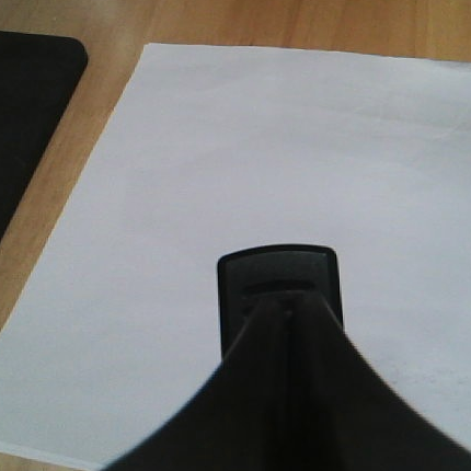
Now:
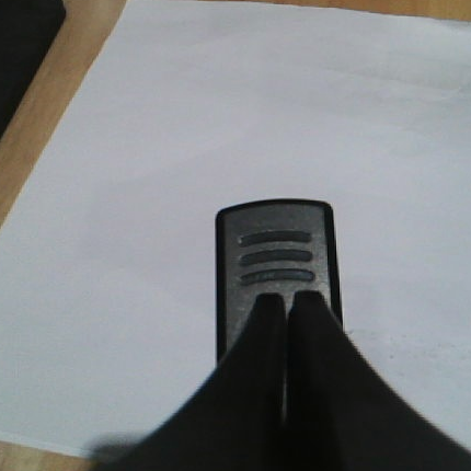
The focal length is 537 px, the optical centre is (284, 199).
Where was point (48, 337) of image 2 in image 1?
[79, 366]
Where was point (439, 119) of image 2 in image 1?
[437, 156]
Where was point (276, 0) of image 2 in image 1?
[283, 43]
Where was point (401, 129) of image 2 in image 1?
[401, 166]
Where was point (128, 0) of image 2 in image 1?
[145, 45]
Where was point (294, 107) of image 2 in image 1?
[301, 146]
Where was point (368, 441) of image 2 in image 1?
on the gripper
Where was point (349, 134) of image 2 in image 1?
[353, 171]
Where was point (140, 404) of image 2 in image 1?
hidden
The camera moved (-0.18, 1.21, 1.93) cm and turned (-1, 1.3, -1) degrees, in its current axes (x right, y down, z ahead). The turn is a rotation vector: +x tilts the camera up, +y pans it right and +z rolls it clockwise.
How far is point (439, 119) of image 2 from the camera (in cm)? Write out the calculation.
Match in image 1: (437, 156)
Lens distortion: small
Corrected for the turn = (437, 156) rotated by (1, -1.3, 1) degrees = (425, 149)
Parallax in y = 149 - 119 = 30 px
Pixels from centre = 149 - 199 = -50 px
Depth = (focal length × move down - pixels from centre × move ahead) / parallax = (537 × 1.21 - (-50) × 1.93) / 30 = (649.77 - (-96.5)) / 30 = 746.27 / 30 = 24.9 cm
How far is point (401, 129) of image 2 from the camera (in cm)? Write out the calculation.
Match in image 1: (401, 166)
Lens distortion: small
Corrected for the turn = (401, 166) rotated by (1, -1.3, 1) degrees = (389, 159)
Parallax in y = 159 - 129 = 30 px
Pixels from centre = 159 - 199 = -40 px
Depth = (focal length × move down - pixels from centre × move ahead) / parallax = (537 × 1.21 - (-40) × 1.93) / 30 = (649.77 - (-77.2)) / 30 = 726.97 / 30 = 24.2 cm
